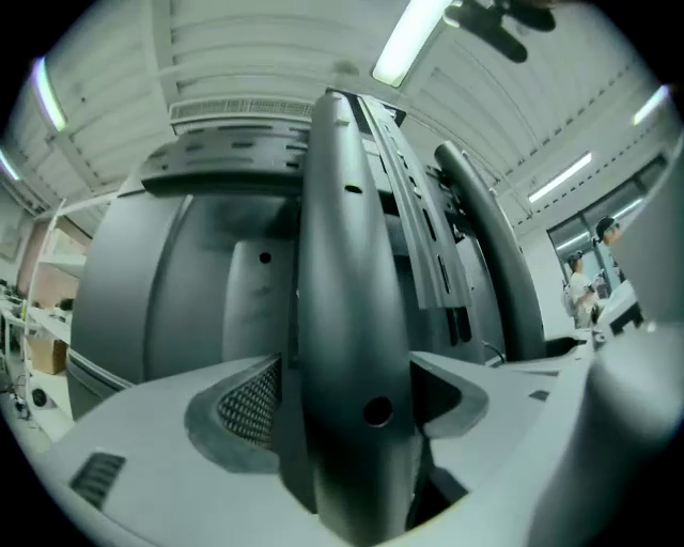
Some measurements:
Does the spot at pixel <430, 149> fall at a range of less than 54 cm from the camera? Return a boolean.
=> False
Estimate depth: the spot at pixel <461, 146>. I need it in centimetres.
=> 118.7 cm
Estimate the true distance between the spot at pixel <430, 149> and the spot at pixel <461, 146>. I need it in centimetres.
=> 37.2 cm
